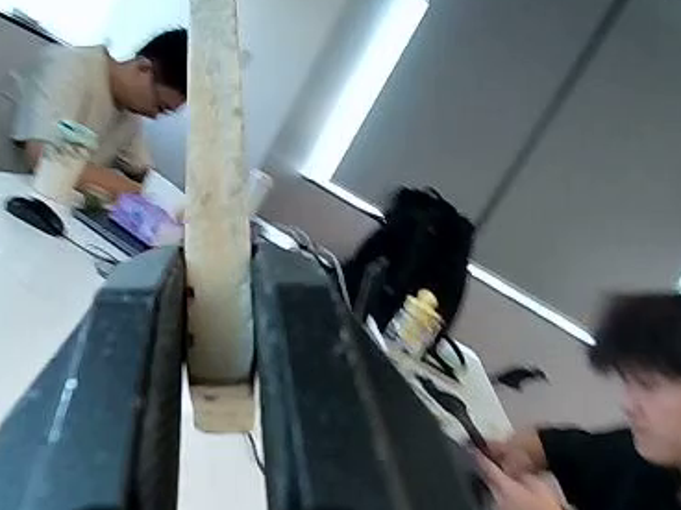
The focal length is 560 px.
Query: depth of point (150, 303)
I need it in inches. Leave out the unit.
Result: 2.9
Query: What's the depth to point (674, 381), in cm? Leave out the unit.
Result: 90.9
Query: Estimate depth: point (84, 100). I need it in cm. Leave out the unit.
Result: 117.5
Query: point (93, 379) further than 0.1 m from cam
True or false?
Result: False
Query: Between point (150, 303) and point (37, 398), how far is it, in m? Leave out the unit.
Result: 0.019
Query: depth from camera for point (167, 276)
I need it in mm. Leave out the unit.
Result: 81
